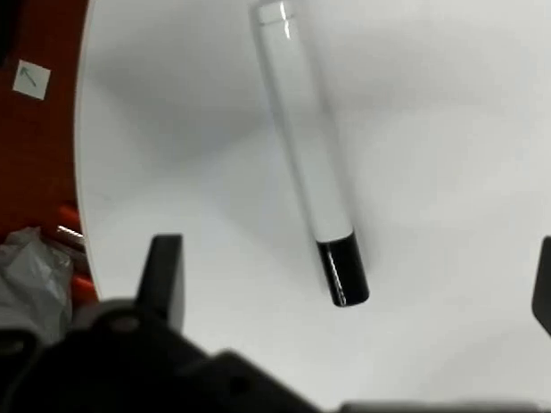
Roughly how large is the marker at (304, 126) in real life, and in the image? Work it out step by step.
Physical span: about 13.3 cm
Opposite edges: (268, 2), (357, 303)
Span in the image = sqrt((357 - 268)^2 + (303 - 2)^2) = 314 px
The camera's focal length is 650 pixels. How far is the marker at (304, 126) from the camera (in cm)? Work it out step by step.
Depth = focal length * physical span / span in the image = 650 * 13.3 / 314 = 27.5 cm
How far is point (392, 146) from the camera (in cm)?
28.8
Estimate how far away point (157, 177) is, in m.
0.29
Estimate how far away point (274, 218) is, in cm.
30.1
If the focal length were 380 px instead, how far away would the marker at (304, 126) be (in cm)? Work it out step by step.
Depth = focal length * physical span / span in the image = 380 * 13.3 / 314 = 16.1 cm
